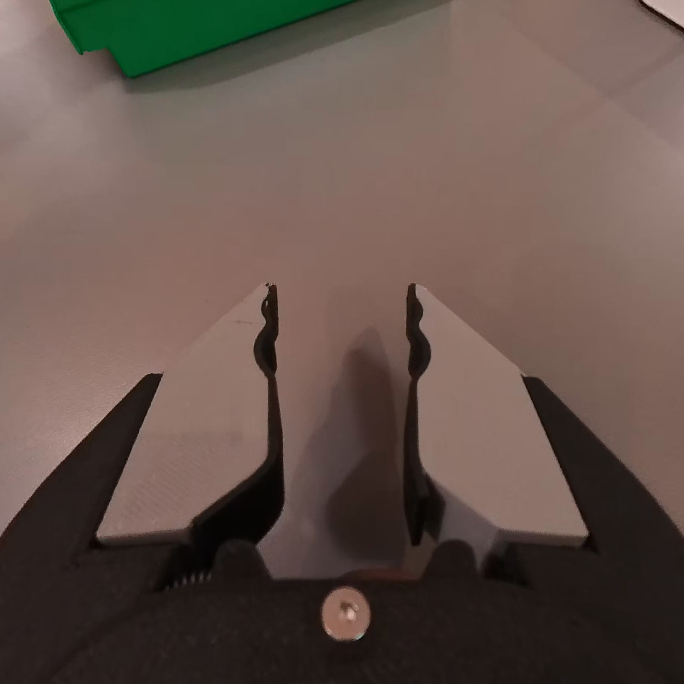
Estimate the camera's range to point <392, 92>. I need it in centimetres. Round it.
Approximately 26 cm.

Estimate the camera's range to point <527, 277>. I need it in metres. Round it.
Approximately 0.19 m.

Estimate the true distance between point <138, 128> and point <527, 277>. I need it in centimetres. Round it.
Approximately 26 cm.

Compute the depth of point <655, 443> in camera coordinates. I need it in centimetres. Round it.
Approximately 16 cm.

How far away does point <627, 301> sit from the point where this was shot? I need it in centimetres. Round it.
Approximately 18 cm.

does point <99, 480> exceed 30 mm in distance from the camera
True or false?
True.

